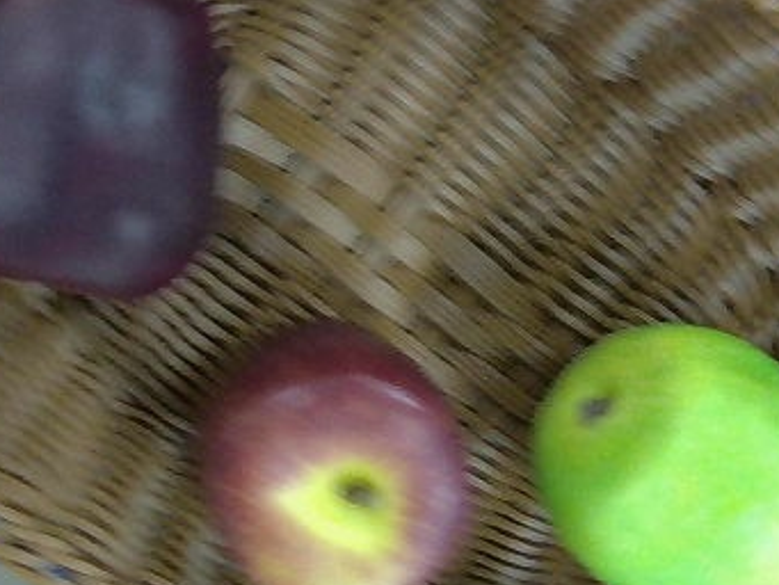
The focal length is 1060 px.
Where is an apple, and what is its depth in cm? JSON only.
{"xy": [334, 485], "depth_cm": 28.1}
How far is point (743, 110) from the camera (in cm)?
29.7
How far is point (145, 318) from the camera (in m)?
0.324
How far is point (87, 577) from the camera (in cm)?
28.4
